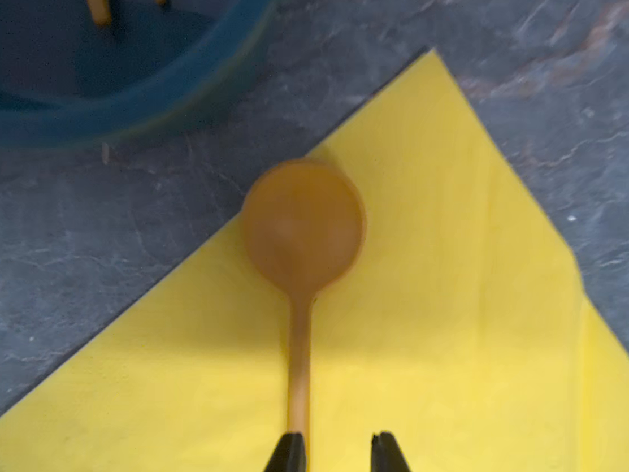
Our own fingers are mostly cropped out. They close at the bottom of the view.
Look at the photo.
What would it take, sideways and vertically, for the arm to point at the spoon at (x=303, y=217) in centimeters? left 0.9 cm, up 4.0 cm
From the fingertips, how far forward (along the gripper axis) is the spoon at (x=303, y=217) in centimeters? 5.0 cm
